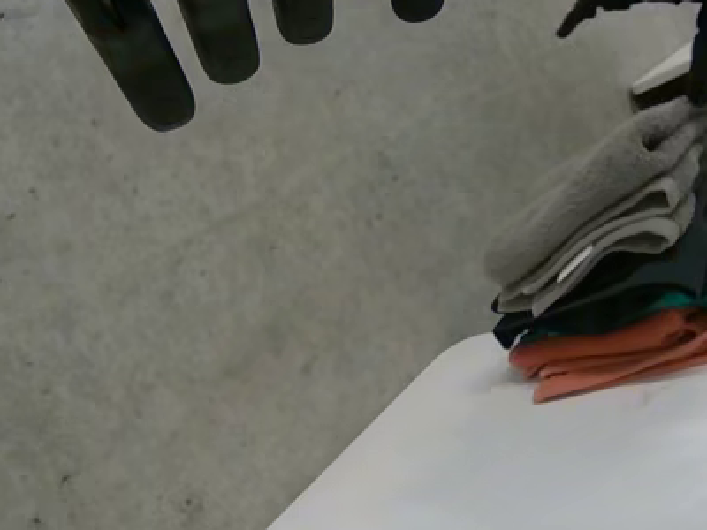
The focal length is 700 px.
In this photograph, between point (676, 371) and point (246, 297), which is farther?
point (246, 297)

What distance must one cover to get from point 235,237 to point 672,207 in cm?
47.9

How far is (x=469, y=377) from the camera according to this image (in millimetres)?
825

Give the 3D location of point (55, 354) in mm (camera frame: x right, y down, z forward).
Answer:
(-265, 81, 654)

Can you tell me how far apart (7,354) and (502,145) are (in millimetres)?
862

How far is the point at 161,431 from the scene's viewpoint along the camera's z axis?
2.283 ft

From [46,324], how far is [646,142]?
0.54 meters

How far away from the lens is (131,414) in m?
0.68

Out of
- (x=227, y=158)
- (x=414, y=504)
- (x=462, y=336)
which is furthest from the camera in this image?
(x=462, y=336)

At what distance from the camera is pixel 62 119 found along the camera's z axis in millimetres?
714

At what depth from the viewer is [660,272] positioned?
0.53 m

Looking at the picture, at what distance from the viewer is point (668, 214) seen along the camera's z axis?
0.52 meters

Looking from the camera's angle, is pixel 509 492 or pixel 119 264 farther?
pixel 119 264

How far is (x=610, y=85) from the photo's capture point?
158.7 centimetres

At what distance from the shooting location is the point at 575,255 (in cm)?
57.8

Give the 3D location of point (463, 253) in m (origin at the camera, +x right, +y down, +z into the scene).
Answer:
(0.173, -0.018, 1.071)

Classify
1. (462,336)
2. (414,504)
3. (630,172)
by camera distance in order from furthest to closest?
(462,336)
(414,504)
(630,172)

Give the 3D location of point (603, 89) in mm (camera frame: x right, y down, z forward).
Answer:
(576, -406, 1551)

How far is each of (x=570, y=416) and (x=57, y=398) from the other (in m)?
0.46

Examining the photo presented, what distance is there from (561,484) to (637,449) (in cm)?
6.3

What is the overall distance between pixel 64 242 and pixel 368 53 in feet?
1.79

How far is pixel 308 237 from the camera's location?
0.88m
